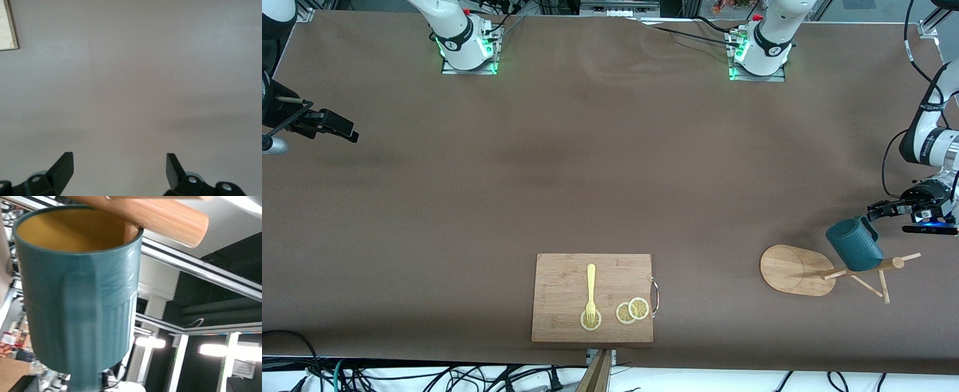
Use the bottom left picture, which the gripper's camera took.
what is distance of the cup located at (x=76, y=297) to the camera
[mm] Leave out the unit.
171

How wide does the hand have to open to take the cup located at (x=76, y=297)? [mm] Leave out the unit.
68

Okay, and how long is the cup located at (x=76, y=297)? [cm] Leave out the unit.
11.8

